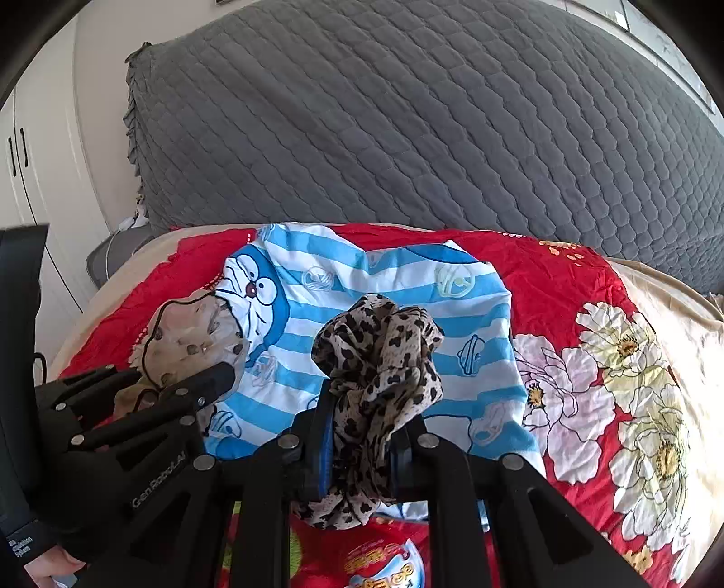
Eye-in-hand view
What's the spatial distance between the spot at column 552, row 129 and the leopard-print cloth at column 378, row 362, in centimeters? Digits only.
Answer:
55.0
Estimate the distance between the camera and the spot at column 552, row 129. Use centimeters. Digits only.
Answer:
32.9
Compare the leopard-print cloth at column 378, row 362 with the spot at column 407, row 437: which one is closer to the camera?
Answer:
spot at column 407, row 437
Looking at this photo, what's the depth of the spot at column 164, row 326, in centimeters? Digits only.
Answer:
13.1
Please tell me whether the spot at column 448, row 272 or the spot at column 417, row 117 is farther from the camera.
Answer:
spot at column 417, row 117
